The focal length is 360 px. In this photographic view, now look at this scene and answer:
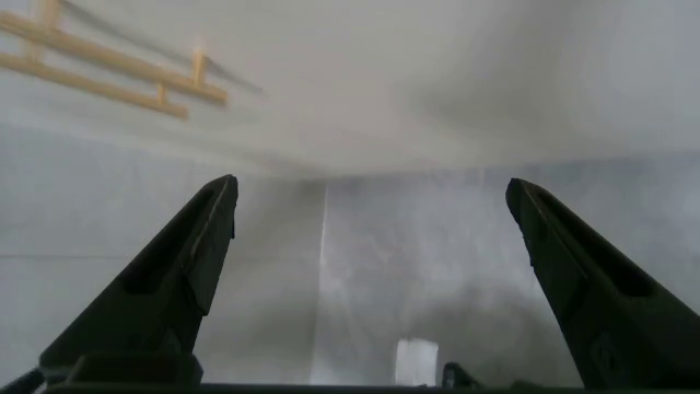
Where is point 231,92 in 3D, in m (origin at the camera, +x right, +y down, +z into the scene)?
(-0.098, -0.087, 0.300)

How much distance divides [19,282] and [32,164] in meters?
0.181

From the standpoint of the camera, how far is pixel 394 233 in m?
0.839

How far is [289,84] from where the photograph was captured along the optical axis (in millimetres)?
276

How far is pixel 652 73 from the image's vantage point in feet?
0.714

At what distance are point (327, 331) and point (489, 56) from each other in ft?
2.945

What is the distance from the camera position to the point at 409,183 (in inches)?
31.96

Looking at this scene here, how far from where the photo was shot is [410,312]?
79.2cm

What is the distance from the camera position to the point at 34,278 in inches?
21.82

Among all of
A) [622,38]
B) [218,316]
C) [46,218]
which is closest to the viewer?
[622,38]

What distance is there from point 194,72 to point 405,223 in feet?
2.053

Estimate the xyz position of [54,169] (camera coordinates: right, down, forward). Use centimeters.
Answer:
(-45.7, -4.2, 55.4)

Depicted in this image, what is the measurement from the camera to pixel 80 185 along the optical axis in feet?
1.897

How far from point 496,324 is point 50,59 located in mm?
714

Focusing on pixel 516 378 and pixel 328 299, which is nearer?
pixel 516 378

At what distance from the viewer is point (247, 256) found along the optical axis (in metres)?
0.842

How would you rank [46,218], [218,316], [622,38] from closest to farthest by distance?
[622,38] < [46,218] < [218,316]

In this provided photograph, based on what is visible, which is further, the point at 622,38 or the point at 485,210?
the point at 485,210

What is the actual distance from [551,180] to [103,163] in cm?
75.2

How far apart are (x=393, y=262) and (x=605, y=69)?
665mm

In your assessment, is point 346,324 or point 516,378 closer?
point 516,378

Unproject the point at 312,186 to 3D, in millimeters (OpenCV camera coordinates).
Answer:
(-98, -26, 979)

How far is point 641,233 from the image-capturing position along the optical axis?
51.7cm
